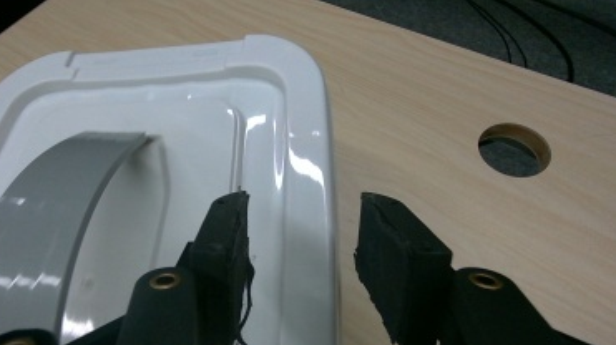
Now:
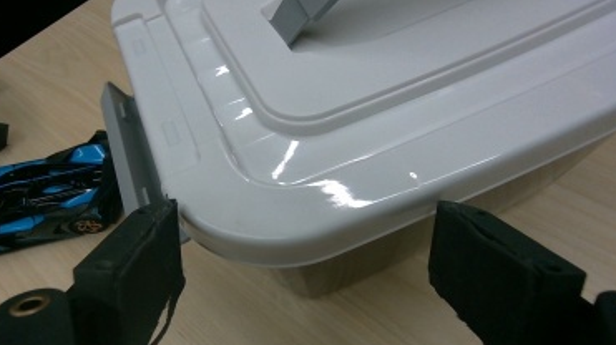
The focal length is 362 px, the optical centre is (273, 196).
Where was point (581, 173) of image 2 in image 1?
hidden
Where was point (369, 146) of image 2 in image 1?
hidden
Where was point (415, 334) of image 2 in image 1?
out of view
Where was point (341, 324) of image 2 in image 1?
out of view
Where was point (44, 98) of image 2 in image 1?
out of view
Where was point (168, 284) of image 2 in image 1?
on the gripper
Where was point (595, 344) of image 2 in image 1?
on the gripper
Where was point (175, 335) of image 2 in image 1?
out of view
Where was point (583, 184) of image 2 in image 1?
hidden
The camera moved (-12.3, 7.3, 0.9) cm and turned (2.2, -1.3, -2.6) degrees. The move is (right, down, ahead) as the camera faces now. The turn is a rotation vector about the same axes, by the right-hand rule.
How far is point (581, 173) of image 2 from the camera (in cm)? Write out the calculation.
Same point in image 1: hidden, so can't triangulate
Estimated depth ≈ 23.3 cm
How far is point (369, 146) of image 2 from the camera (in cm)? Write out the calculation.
Same point in image 1: hidden, so can't triangulate
Estimated depth ≈ 10.9 cm
